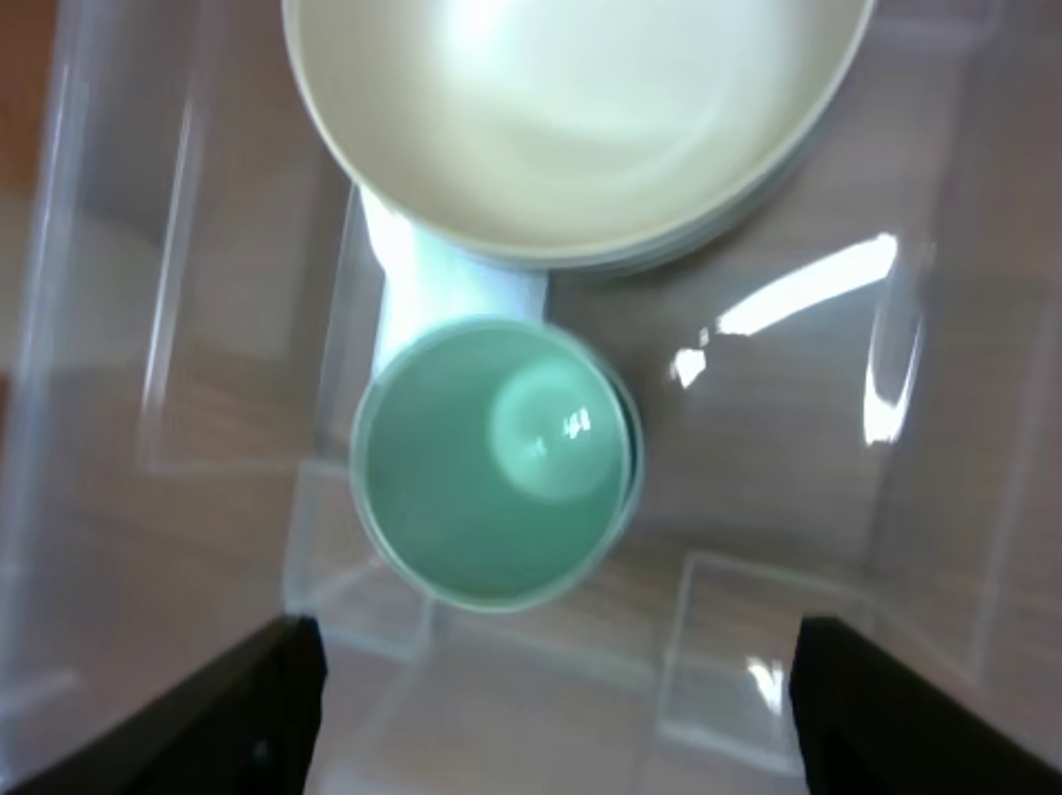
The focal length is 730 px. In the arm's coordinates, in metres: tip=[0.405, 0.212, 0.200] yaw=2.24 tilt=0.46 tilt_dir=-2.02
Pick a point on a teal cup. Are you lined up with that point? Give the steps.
Teal cup: pixel (495, 453)
Spot straight below the gripper: (655, 469)
Gap right in the image ~ -0.056 m
Gap up in the image ~ 0.008 m
Image right, in the arm's axes = (cos(yaw), sin(yaw)) = (cos(2.24), sin(2.24)) = (-0.620, 0.784)
Image up, in the arm's axes = (-sin(yaw), cos(yaw)) = (-0.784, -0.620)
Move = gap right * image right + gap up * image up = -0.056 * (-0.620, 0.784) + 0.008 * (-0.784, -0.620) = (0.028, -0.049) m
New position = tip + move = (0.405, 0.212) + (0.028, -0.049) = (0.433, 0.163) m
Length of the move = sqrt(0.028**2 + (-0.049)**2) = 0.056 m
Lined up (within 0.02 m)? 0.056 >= 0.02, so no
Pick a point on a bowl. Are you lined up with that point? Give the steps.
Bowl: pixel (564, 123)
Spot straight below the gripper: (655, 469)
Gap right in the image ~ -0.031 m
Gap up in the image ~ 0.129 m
Image right, in the arm's axes = (cos(yaw), sin(yaw)) = (cos(2.24), sin(2.24)) = (-0.620, 0.784)
Image up, in the arm's axes = (-sin(yaw), cos(yaw)) = (-0.784, -0.620)
Move = gap right * image right + gap up * image up = -0.031 * (-0.620, 0.784) + 0.129 * (-0.784, -0.620) = (-0.082, -0.104) m
New position = tip + move = (0.405, 0.212) + (-0.082, -0.104) = (0.323, 0.108) m
Length of the move = sqrt((-0.082)**2 + (-0.104)**2) = 0.132 m
Lined up (within 0.02 m)? 0.132 >= 0.02, so no
